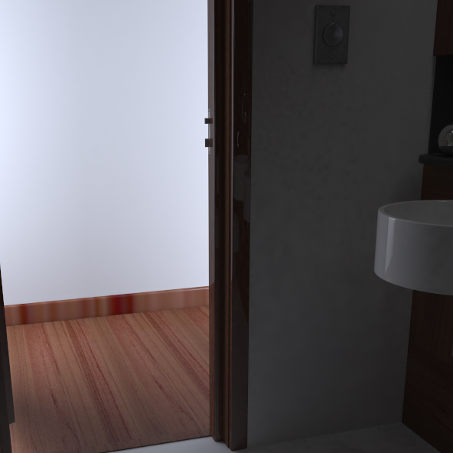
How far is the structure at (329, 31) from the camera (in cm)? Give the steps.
Opposite edges: (332, 5), (330, 64)
Physical span: about 17.4 cm
Span in the image = sqrt((332 - 330)^2 + (64 - 5)^2) = 59 px
Focal length: about 680 px
Depth = focal length * physical span / span in the image = 680 * 17.4 / 59 = 200.5 cm
